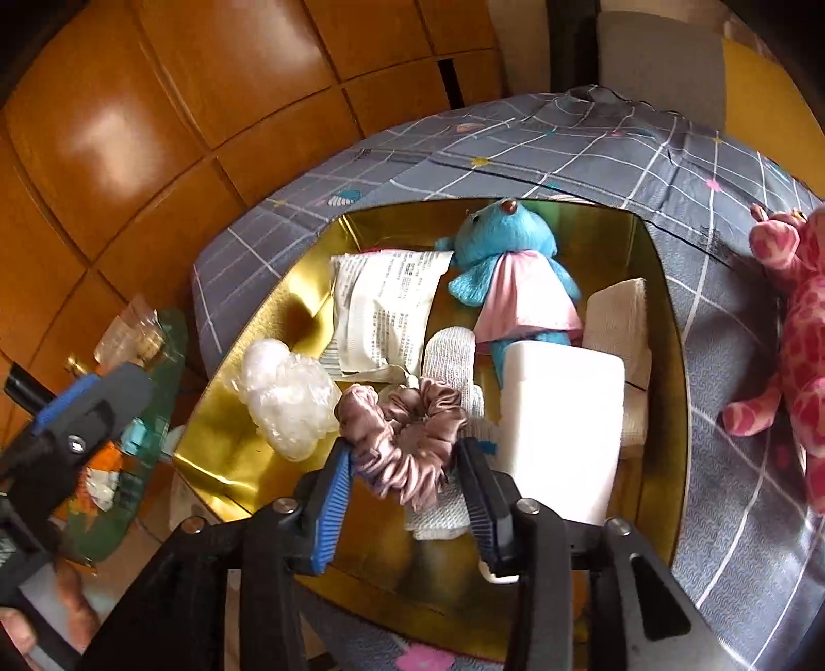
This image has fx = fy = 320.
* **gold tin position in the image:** (664, 310)
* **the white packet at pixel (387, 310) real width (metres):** 0.059
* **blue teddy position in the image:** (505, 258)
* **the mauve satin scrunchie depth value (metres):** 0.127
